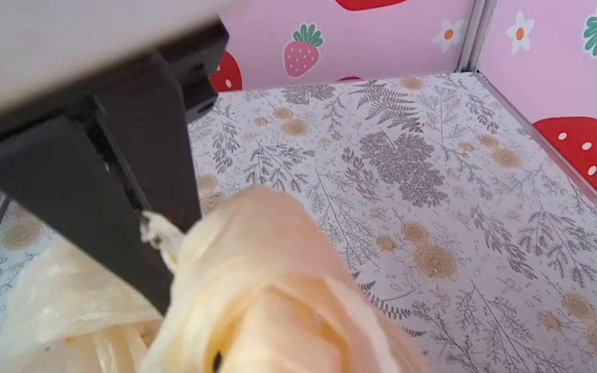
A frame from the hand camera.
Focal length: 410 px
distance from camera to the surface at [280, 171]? about 21 inches
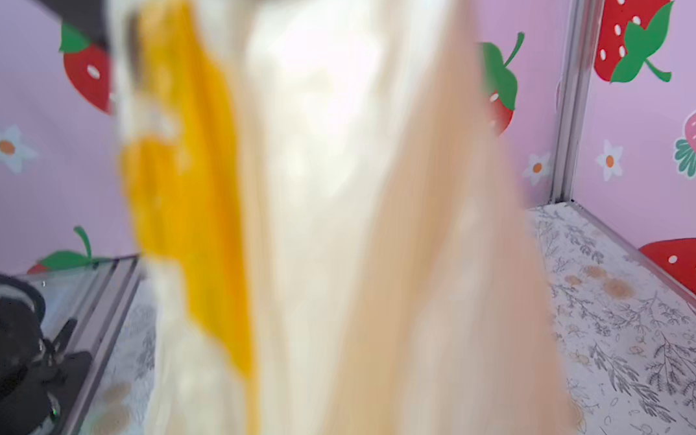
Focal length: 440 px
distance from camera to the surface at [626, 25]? about 24 inches
